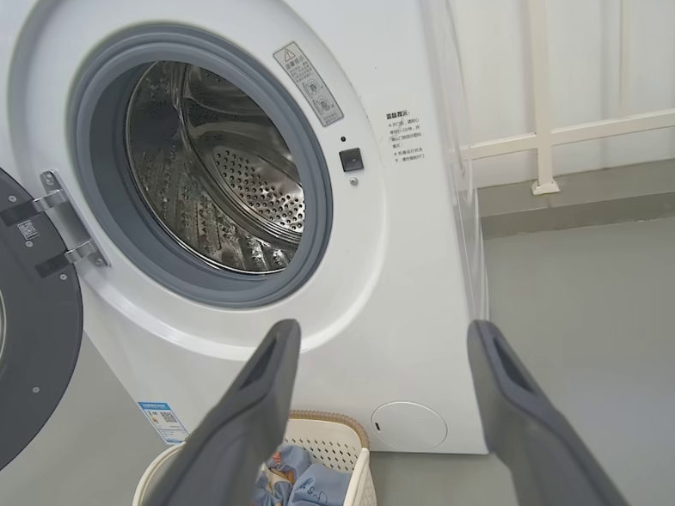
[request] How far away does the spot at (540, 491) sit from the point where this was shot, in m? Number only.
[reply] 0.059
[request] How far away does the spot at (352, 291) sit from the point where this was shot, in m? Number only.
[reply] 0.487
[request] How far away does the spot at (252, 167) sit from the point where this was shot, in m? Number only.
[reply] 0.785
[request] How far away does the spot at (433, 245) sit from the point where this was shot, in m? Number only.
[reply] 0.411
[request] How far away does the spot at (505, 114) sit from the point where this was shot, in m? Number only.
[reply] 1.119
